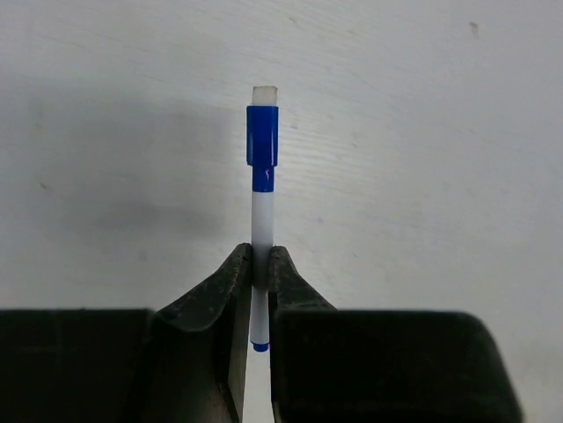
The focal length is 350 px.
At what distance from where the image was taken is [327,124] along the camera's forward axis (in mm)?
211

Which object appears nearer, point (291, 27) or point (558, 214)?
point (291, 27)

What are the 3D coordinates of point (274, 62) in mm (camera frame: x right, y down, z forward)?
(-1, -87, 197)

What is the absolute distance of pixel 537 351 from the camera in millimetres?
291

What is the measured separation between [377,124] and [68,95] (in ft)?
0.582

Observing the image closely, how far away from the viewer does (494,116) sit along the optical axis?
23.7 cm

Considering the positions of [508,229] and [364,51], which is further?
[508,229]

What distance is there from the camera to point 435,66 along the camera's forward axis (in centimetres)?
21.9

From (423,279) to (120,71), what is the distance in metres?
0.236

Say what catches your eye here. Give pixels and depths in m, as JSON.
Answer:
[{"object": "thin white pen", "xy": [259, 221], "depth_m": 0.138}]

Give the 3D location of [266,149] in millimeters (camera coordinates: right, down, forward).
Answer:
(-3, -25, 131)

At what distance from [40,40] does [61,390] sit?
0.199 metres

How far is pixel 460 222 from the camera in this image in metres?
0.248

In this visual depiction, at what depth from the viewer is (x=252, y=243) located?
0.466 feet

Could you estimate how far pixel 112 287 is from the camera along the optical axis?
201 millimetres

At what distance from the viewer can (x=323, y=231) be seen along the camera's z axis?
0.224m

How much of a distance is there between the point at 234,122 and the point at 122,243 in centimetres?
9.4

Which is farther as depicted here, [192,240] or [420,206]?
[420,206]
